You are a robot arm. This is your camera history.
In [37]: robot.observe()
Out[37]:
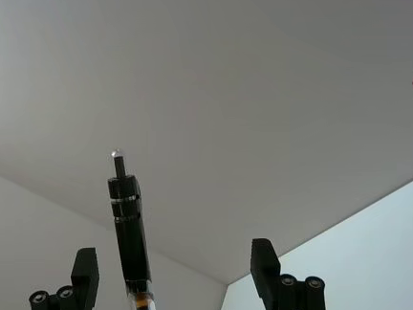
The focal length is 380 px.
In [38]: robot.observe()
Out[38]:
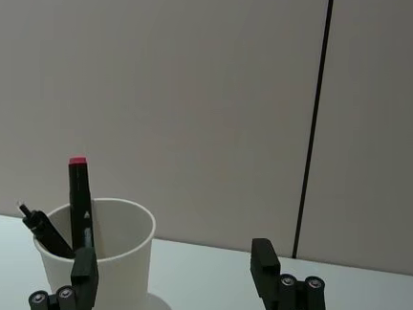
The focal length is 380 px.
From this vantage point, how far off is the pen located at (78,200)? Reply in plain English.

Somewhere near 11.1 in.

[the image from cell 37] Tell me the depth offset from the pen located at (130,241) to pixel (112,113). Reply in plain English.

Pixel (112,113) sits 13.9 in further back.

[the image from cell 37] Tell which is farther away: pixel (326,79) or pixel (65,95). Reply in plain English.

Pixel (65,95) is farther.

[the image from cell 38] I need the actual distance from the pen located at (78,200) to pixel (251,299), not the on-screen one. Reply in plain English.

7.9 in

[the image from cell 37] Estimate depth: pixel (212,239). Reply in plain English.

Roughly 28.9 in.

